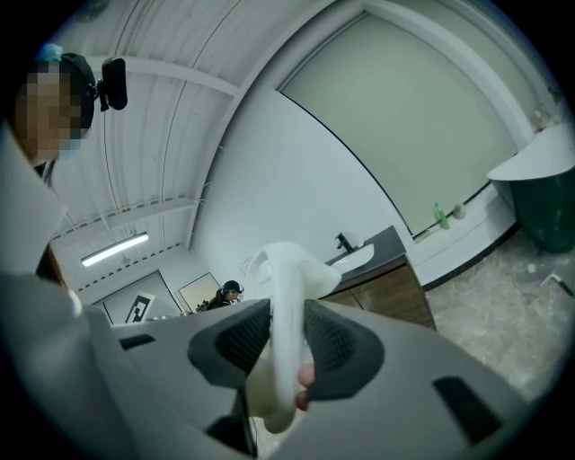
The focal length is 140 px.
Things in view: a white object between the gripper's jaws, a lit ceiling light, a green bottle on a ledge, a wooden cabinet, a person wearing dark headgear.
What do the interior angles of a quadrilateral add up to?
360 degrees
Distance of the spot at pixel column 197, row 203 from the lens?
around 205 centimeters
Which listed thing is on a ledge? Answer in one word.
Bottle
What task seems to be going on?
A hand-held gripper seems to be picking up or moving a white object in a bathroom-like room.
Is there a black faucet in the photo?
Yes, there is a black faucet by the sink.
